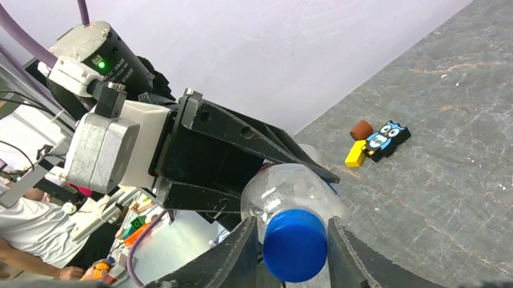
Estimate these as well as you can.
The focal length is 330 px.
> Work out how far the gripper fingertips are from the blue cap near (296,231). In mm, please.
about 6 millimetres
